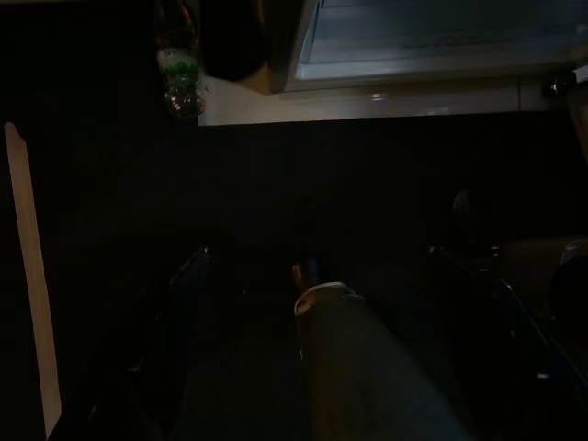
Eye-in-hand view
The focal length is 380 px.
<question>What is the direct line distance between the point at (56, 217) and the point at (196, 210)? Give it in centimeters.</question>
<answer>24.5</answer>
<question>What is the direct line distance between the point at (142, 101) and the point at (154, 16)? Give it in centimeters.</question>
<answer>14.0</answer>
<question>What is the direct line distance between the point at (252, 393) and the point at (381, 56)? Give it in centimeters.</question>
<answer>62.7</answer>
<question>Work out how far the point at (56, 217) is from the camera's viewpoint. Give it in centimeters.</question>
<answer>65.1</answer>
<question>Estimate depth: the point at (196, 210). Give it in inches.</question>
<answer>26.3</answer>
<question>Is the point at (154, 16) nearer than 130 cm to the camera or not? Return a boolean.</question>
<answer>true</answer>
